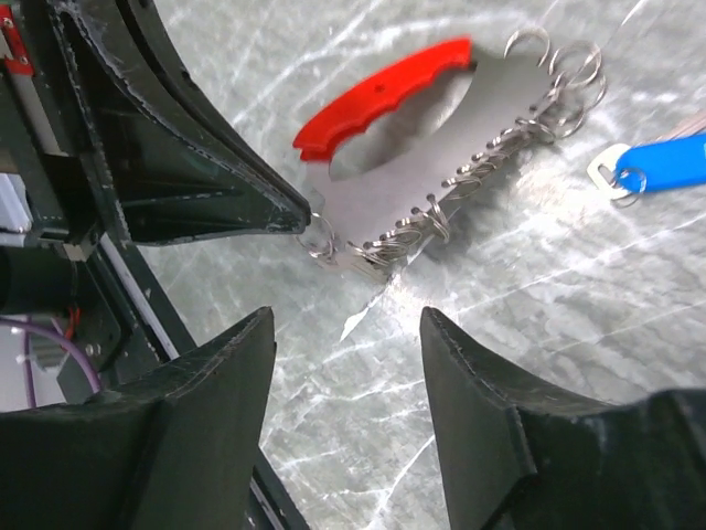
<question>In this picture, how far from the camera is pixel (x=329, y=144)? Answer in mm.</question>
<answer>234</answer>
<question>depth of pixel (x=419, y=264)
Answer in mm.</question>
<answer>254</answer>
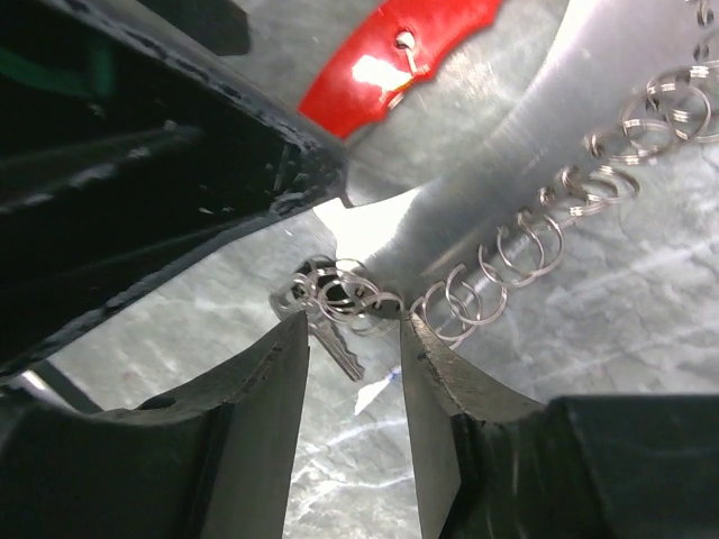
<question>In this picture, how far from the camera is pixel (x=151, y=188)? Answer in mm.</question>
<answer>71</answer>
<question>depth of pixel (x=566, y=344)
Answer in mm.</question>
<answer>167</answer>
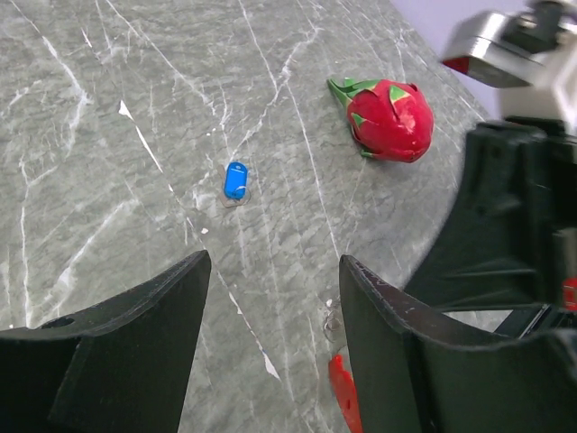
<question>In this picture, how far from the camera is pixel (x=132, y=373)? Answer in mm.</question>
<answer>79</answer>
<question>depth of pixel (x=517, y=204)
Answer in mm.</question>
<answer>186</answer>
